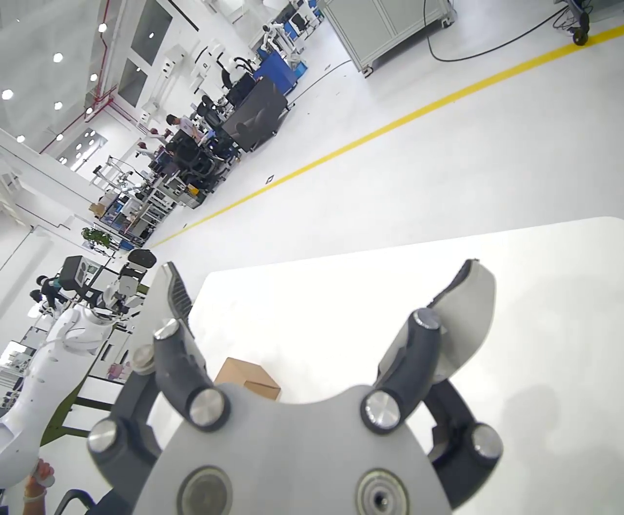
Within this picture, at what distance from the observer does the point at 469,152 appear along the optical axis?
1.194m

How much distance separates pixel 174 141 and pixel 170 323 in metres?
4.441

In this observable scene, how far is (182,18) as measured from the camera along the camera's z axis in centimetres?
498.8

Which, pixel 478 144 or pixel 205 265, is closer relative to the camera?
pixel 478 144

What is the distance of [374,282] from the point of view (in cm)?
41.3

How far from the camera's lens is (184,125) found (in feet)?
12.454

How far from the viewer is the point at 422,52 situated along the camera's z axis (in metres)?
2.241

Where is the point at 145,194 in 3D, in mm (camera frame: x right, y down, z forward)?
(-3415, -1144, 4814)

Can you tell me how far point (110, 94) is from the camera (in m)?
5.994

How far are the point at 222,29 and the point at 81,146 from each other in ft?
15.269

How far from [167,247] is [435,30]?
4843mm

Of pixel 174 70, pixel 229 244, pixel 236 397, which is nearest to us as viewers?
pixel 236 397

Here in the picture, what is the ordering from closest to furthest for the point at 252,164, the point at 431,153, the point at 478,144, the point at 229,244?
the point at 478,144, the point at 431,153, the point at 229,244, the point at 252,164

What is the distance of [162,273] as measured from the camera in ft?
0.339

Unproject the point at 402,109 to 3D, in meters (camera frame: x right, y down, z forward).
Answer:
(0.793, -1.145, 1.858)

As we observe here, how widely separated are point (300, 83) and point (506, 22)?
11.138 feet

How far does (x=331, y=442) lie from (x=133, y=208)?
619.3 cm

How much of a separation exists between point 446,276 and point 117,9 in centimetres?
834.6

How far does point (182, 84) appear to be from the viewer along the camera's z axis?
5718mm

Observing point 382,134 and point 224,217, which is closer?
point 382,134

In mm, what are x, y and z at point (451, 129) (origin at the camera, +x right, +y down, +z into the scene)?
(892, -725, 1367)

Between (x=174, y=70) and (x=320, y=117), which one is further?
(x=174, y=70)

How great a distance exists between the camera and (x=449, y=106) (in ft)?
4.919
